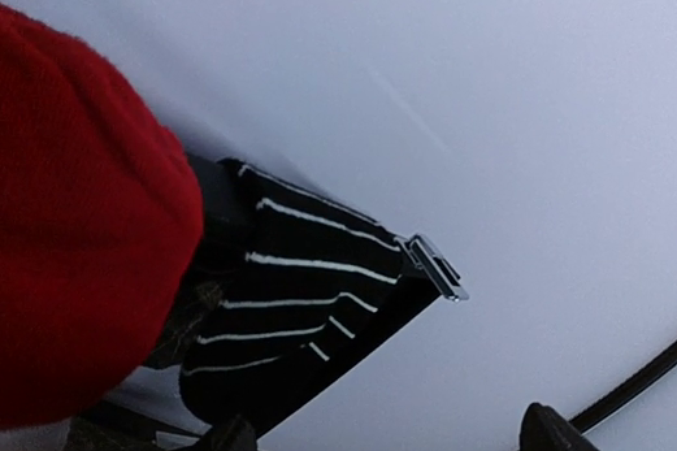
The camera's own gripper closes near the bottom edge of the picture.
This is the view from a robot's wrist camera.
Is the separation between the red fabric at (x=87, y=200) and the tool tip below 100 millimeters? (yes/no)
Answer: yes
